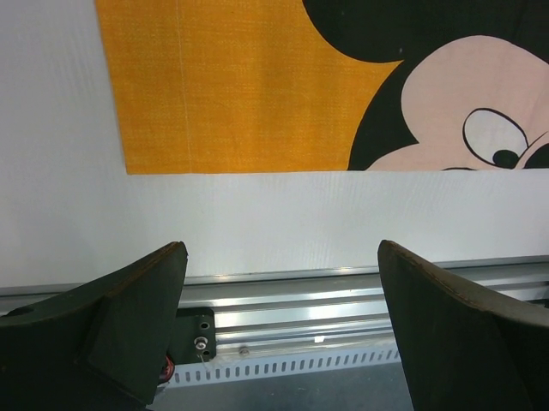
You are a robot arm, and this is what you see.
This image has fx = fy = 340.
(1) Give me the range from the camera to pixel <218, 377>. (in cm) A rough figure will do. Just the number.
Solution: 38
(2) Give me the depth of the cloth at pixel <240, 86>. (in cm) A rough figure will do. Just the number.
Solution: 23
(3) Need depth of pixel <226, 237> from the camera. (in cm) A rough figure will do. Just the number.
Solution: 29
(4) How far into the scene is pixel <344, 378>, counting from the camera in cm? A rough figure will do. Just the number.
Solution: 42
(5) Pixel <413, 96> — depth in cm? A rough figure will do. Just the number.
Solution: 25
